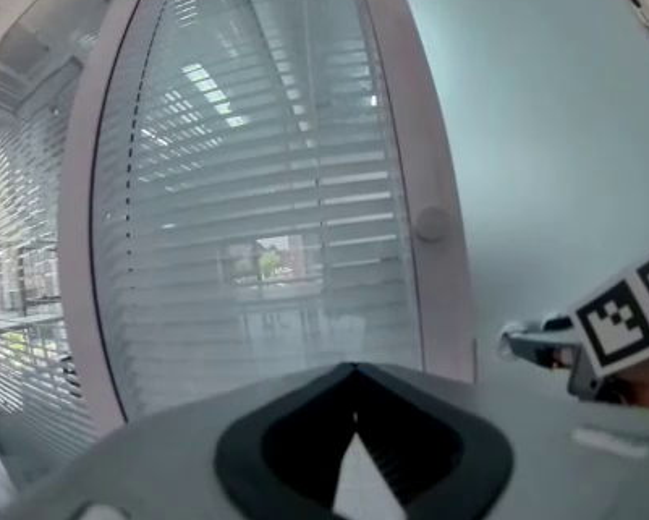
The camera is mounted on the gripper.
Question: Who's closer to the camera, pixel 154,162 or the post at pixel 421,157? Reply in plain English.
Answer: When pixel 154,162 and the post at pixel 421,157 are compared by distance to the camera, the closer is the post at pixel 421,157.

Question: What's the depth of the round knob at pixel 429,222 in this frame? Reply in plain English.
Answer: Looking through the camera, the round knob at pixel 429,222 is about 205 millimeters away.

Question: Report the depth value at pixel 237,381. Reply in plain English.
Answer: In camera coordinates, pixel 237,381 has a depth of 242 millimeters.

Question: Estimate depth: pixel 366,55. Reply in plain English.
Answer: Pixel 366,55 has a depth from the camera of 210 millimeters.

Question: How far does the post at pixel 421,157 sit from the round knob at pixel 429,222? Reply in plain English.
Answer: The estimated distance from the post at pixel 421,157 to the round knob at pixel 429,222 is 62 millimeters.

Question: Please report the distance between the lens and pixel 253,169. Reply in plain English.
Answer: Looking through the camera, pixel 253,169 is about 231 millimeters away.

